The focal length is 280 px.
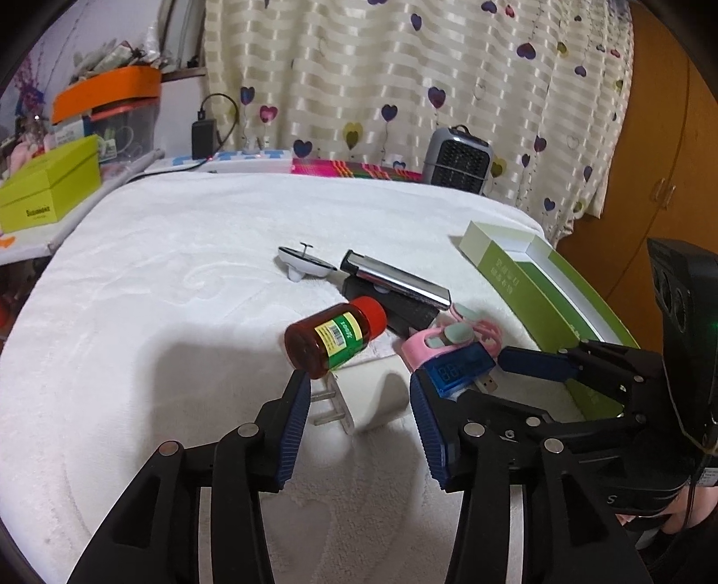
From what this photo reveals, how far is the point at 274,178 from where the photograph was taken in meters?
0.33

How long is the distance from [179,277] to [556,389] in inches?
12.08

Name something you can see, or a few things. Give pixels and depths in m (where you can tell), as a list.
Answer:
- silver power bank (395, 280): 0.179 m
- wooden cabinet (664, 148)
- lime box (50, 187)
- grey fan heater (458, 160): 0.402 m
- blue USB tester (460, 369): 0.157 m
- red cap (371, 316): 0.156 m

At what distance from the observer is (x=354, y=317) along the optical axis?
0.482 feet

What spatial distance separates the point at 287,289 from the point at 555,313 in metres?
0.21

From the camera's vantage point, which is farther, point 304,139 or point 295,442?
point 304,139

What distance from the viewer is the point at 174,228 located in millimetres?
215

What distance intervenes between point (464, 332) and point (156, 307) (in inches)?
8.16

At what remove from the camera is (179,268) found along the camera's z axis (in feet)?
0.60

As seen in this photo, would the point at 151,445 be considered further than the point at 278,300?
No

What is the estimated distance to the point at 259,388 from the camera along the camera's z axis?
5.30 inches

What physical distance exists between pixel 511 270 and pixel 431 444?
20.5cm

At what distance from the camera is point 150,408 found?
0.348 ft

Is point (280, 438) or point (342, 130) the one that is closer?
point (280, 438)

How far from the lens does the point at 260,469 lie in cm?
6.3

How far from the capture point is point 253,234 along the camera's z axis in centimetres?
23.2

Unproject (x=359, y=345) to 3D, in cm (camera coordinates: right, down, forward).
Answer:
(0.0, 2.2, 14.5)

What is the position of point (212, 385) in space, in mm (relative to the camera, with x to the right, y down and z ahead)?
(-77, 43, 128)
